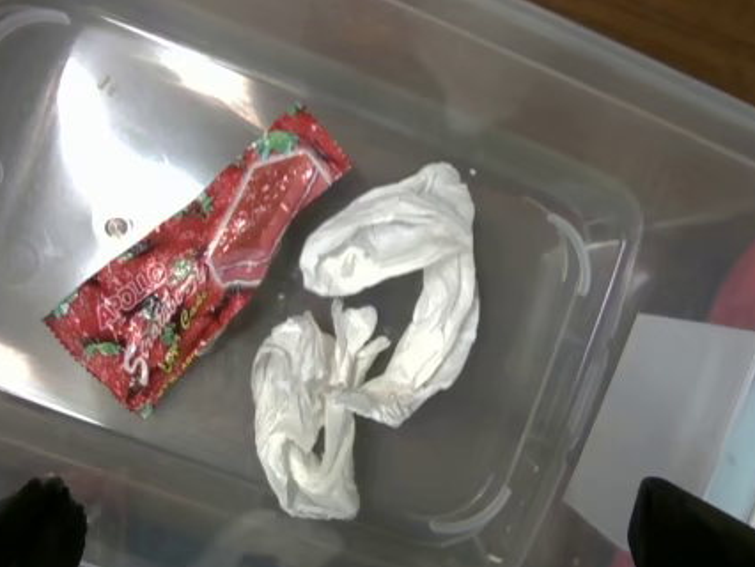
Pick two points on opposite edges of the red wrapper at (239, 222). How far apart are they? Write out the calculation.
Actual size ≈ 13.2 cm
Edges: (90, 372), (327, 135)
Apparent size = √((327 − 90)² + (372 − 135)²) = 335 px
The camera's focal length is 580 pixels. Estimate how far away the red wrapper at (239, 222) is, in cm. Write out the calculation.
Distance from the camera = focal length × actual size / apparent size = 580 × 13.2 / 335 = 22.9 cm
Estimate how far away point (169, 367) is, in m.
0.23
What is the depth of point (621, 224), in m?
0.25
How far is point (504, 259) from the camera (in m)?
0.25
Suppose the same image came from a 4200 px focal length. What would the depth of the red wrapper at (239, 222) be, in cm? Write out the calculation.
Distance from the camera = focal length × actual size / apparent size = 4200 × 13.2 / 335 = 165.5 cm
